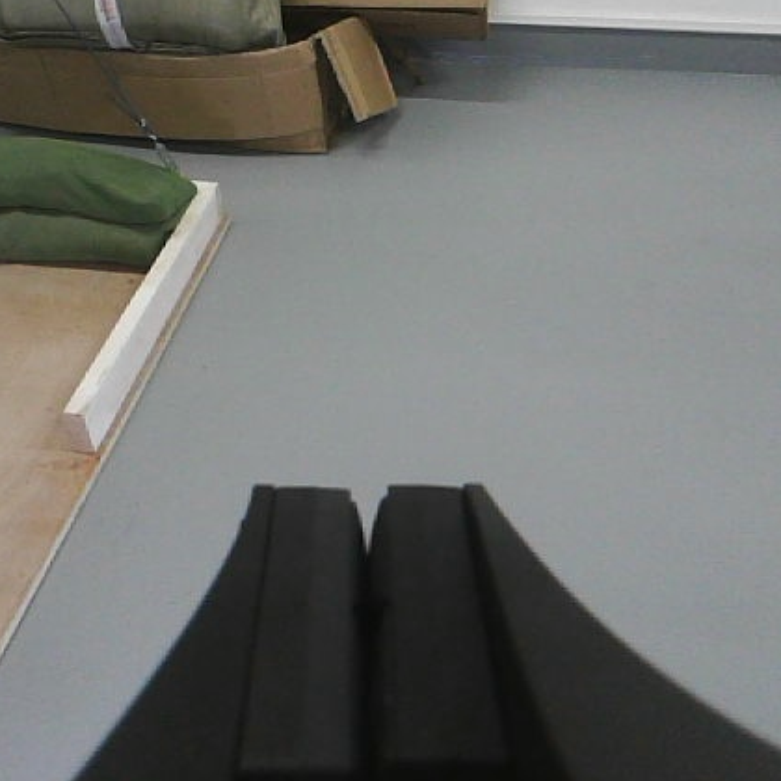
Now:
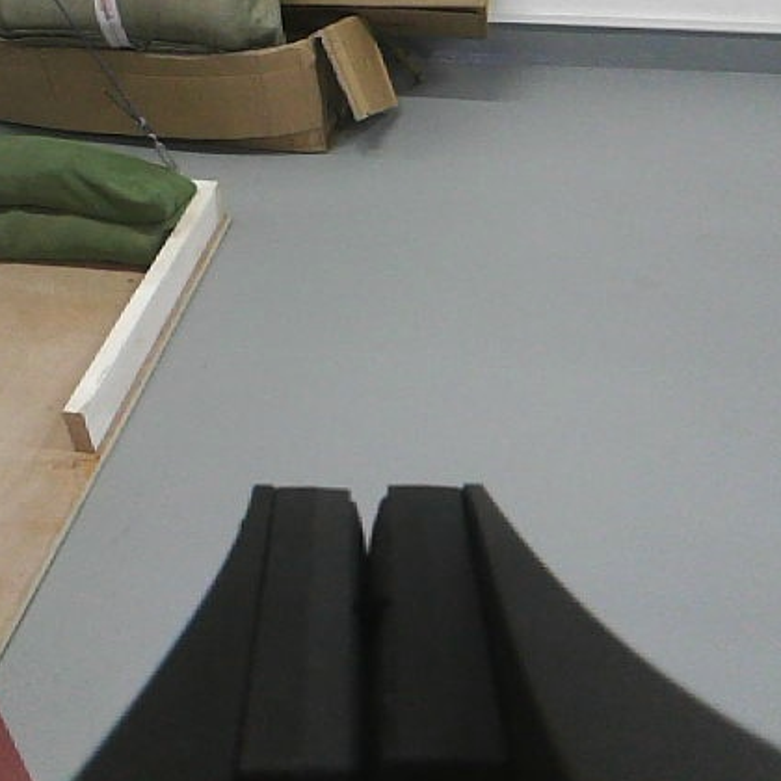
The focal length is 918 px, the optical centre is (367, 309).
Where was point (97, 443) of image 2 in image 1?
[97, 444]
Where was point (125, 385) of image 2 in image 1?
[125, 386]
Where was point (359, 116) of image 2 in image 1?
[360, 117]
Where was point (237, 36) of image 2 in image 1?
[237, 37]
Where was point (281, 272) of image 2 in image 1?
[282, 273]
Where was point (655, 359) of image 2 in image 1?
[656, 360]
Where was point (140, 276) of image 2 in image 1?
[140, 277]
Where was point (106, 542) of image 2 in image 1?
[106, 543]
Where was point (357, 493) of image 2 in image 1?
[357, 493]
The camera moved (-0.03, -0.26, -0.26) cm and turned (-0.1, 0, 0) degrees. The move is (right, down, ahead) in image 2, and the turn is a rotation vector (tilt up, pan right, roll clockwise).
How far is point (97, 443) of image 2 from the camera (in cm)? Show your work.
Match in image 1: (97, 444)
Lens distortion: small
Corrected for the turn = (97, 444) rotated by (0.1, 0, 0) degrees = (97, 442)
Disparity in y = 442 - 443 = -1 px, too small to triangulate
Depth by eye ≈ 134.6 cm
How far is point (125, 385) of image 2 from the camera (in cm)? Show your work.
Match in image 1: (125, 386)
Lens distortion: small
Corrected for the turn = (125, 386) rotated by (0.1, 0, 0) degrees = (125, 384)
Disparity in y = 384 - 385 = -1 px, too small to triangulate
Depth by eye ≈ 142.4 cm
